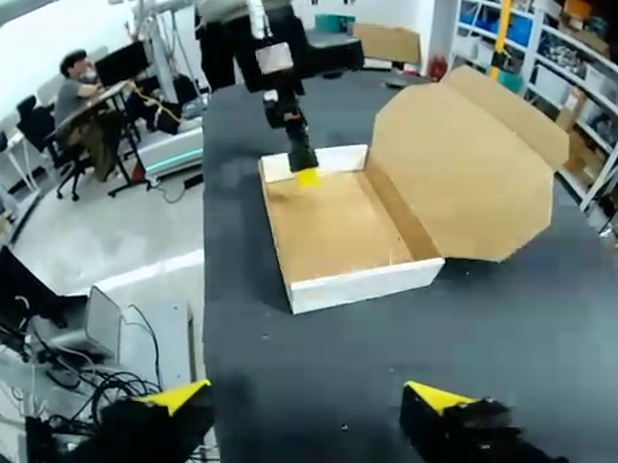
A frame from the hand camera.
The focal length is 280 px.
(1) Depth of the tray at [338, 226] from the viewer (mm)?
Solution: The depth is 314mm.
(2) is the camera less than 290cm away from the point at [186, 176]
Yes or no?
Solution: yes
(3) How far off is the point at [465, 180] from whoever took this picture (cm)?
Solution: I'd estimate 23.9cm.
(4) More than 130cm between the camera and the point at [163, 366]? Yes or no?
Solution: no
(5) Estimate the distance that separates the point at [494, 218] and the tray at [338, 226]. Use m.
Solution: Looks like 0.169m.
